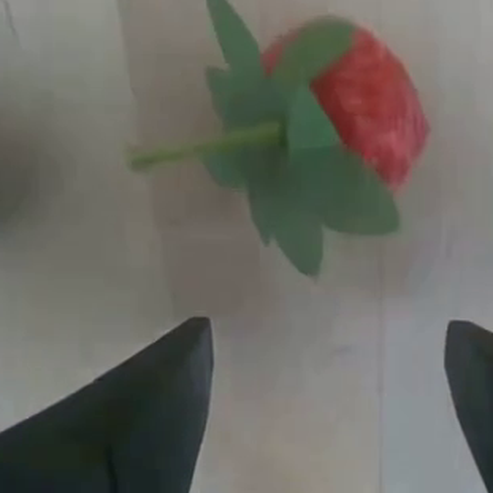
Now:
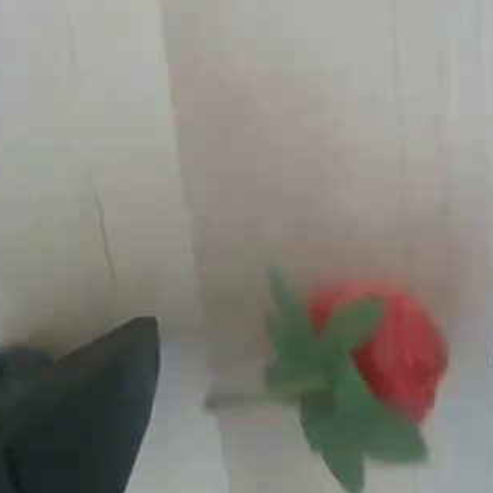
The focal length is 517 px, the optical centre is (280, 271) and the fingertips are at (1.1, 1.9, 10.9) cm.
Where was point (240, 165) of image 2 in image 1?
out of view
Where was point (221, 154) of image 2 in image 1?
out of view
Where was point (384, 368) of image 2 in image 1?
[352, 108]
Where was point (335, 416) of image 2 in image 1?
[289, 175]
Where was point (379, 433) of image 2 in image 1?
[344, 193]
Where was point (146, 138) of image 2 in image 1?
out of view
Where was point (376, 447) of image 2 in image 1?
[339, 216]
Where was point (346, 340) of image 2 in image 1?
[304, 70]
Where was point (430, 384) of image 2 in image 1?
[406, 142]
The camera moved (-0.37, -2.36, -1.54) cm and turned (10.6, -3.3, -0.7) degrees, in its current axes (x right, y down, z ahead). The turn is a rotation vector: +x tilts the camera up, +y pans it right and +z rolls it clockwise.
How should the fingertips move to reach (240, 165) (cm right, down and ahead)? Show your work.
In image 1: out of view, so can't triangulate
Depth ≈ 10.6 cm
Right of the camera = (x - centre x) · depth / focal length = (240 - 280) · 10.6 / 517 = -0.8 cm
Down from the camera = (y - centre y) · depth / focal length = (165 - 271) · 10.6 / 517 = -2.2 cm
Offset = (right, down, depth) - fingertips = (-0.8, -2.2, 10.6) - (1.1, 1.9, 10.9) = (-1.9, -4.1, -0.3) cm
Between the fingers? no
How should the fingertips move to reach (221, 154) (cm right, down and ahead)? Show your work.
In image 1: out of view, so can't triangulate
Depth ≈ 10.6 cm
Right of the camera = (x - centre x) · depth / focal length = (221 - 280) · 10.6 / 517 = -1.2 cm
Down from the camera = (y - centre y) · depth / focal length = (154 - 271) · 10.6 / 517 = -2.4 cm
Offset = (right, down, depth) - fingertips = (-1.2, -2.4, 10.6) - (1.1, 1.9, 10.9) = (-2.3, -4.3, -0.3) cm
Between the fingers? no
